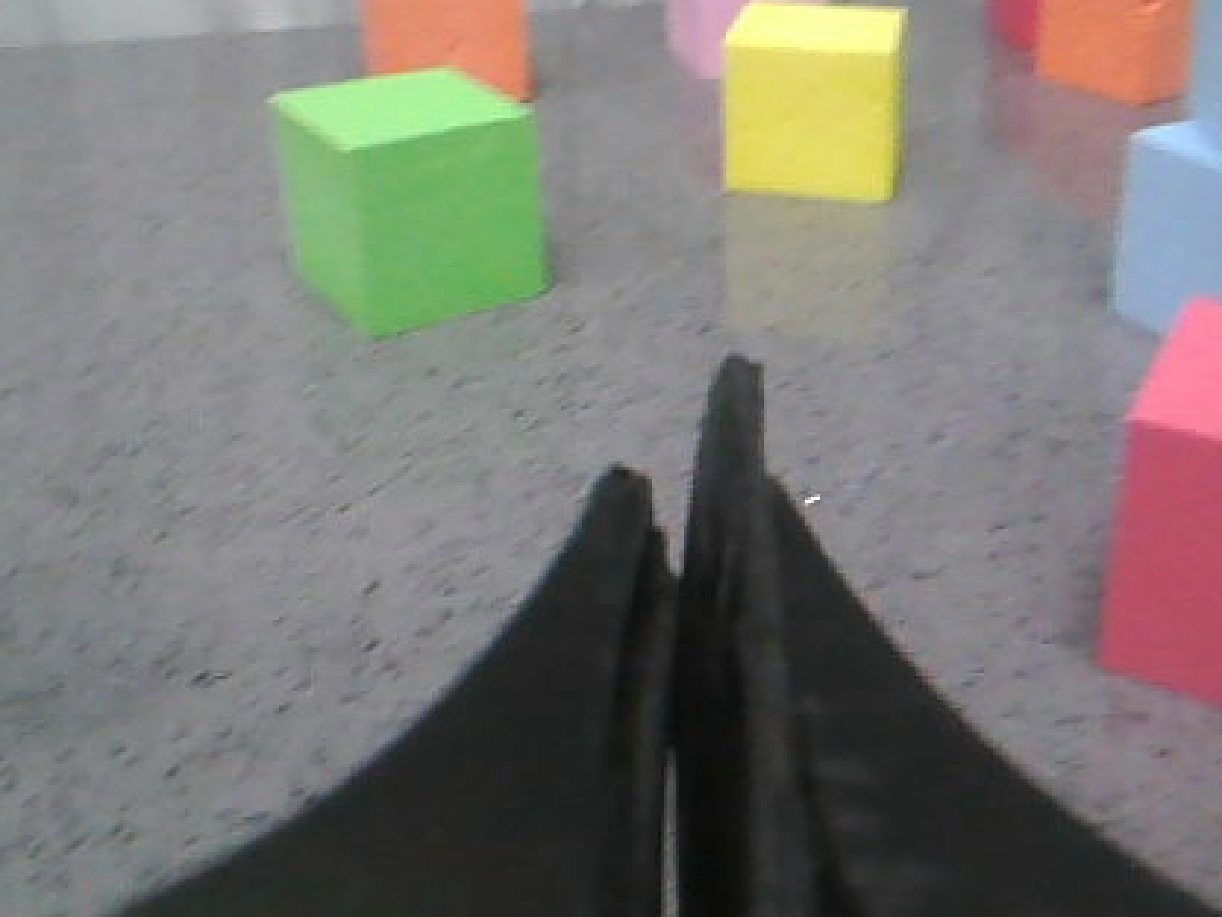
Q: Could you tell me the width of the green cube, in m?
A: about 0.081 metres
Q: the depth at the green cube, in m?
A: about 0.416 metres
